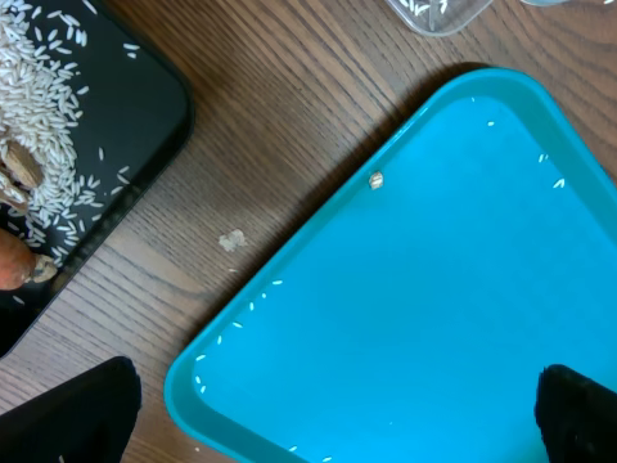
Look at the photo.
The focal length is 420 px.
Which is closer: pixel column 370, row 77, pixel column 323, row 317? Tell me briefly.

Pixel column 370, row 77 is in front.

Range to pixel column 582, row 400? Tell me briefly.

About 75 mm.

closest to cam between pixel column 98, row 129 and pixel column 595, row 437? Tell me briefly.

Pixel column 595, row 437, by the look of it.

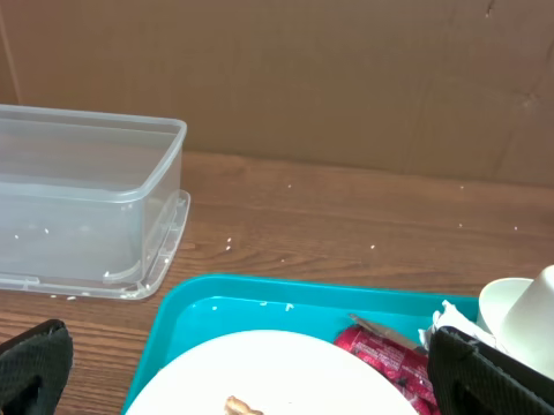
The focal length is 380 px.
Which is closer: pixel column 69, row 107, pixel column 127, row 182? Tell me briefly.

Pixel column 127, row 182 is in front.

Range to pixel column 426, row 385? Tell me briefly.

About 262 mm.

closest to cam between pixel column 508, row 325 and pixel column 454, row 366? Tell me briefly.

Pixel column 454, row 366, by the look of it.

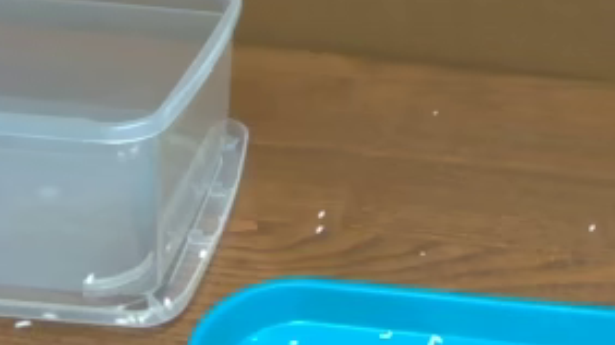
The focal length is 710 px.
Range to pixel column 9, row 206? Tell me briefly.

About 322 mm.

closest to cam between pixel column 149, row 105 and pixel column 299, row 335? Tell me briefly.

Pixel column 299, row 335, by the look of it.

